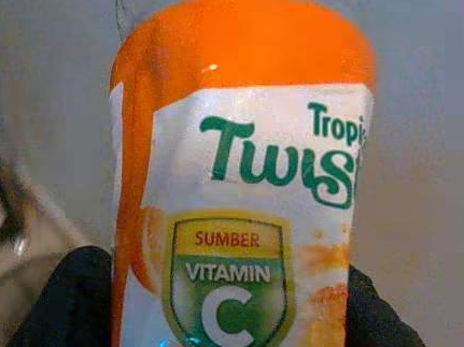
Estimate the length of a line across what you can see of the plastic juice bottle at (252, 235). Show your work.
Real size ≈ 3.6 cm
Edges: (116, 230), (349, 240)
Apparent size = √((349 - 116)² + (240 - 230)²) = 233 px
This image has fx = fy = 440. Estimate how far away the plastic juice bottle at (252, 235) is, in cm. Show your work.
Distance from the camera = focal length × real size / apparent size = 440 × 3.6 / 233 = 6.8 cm
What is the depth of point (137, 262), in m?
0.067
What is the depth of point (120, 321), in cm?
6.8
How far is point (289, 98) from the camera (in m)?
0.065
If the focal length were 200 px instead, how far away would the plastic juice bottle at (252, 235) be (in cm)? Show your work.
Distance from the camera = focal length × real size / apparent size = 200 × 3.6 / 233 = 3.1 cm
